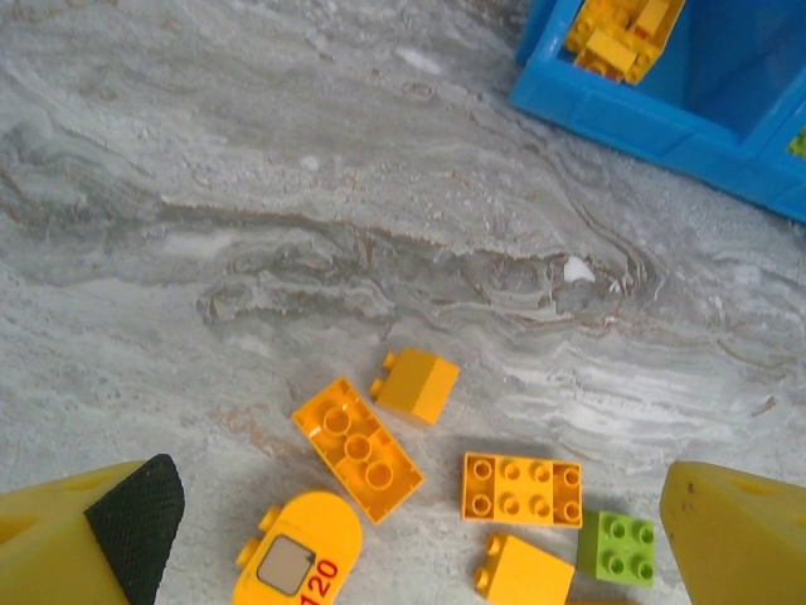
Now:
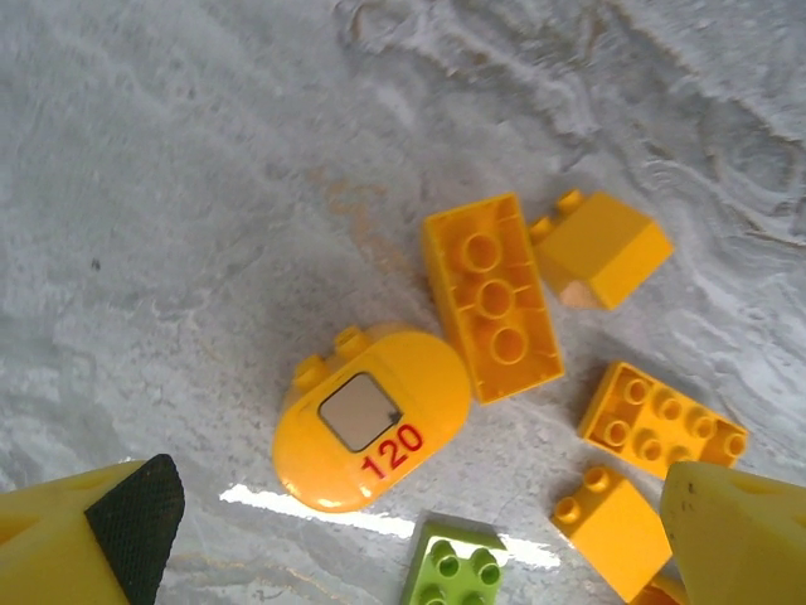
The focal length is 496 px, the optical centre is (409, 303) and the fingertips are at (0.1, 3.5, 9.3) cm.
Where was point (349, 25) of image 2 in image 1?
[208, 311]
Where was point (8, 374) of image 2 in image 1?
out of view
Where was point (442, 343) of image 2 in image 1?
[328, 494]
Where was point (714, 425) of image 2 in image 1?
[551, 469]
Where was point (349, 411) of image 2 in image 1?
[278, 567]
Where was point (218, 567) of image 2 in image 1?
out of view
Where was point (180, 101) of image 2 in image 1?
[111, 402]
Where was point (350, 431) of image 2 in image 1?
[284, 581]
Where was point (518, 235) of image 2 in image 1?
[358, 400]
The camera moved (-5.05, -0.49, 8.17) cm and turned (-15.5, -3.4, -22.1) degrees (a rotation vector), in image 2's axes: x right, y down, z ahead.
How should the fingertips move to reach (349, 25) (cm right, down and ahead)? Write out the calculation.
Match in image 1: (208, 311)
Lens distortion: small
With the camera's turn undone = (208, 311) rotated by (15.5, 3.4, 22.1) degrees = (270, 104)
Parallax in x = 270 - 349 = -79 px
Pixels from centre = 270 - 409 = -139 px
Depth = (focal length × move right - pixels from centre × move ahead) / parallax = (496 × (-5.05) - (-139) × 8.17) / (-79) = (-2504.8 - (-1135.63)) / (-79) = -1369.17 / (-79) = 17.3 cm
Right of the camera = (x - centre x) × depth / focal length = (349 - 409) × 17.3 / 496 = -2.1 cm
Down from the camera = (y - centre y) × depth / focal length = (25 - 303) × 17.3 / 496 = -9.7 cm
Offset = (right, down, depth) - fingertips = (-2.1, -9.7, 17.3) - (0.1, 3.5, 9.3) = (-2.2, -13.2, 8.0) cm
Would the fingertips close on that exact spot? no
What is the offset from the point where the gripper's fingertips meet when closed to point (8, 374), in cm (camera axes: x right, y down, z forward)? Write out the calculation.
Match in image 1: out of view, so can't triangulate
Depth ≈ 15.3 cm
Right of the camera ≈ -12.6 cm
Down from the camera ≈ 2.2 cm
Offset = (right, down, depth) - fingertips = (-12.6, 2.2, 15.3) - (0.1, 3.5, 9.3) = (-12.7, -1.3, 6.0) cm
Would the fingertips close on that exact spot? no
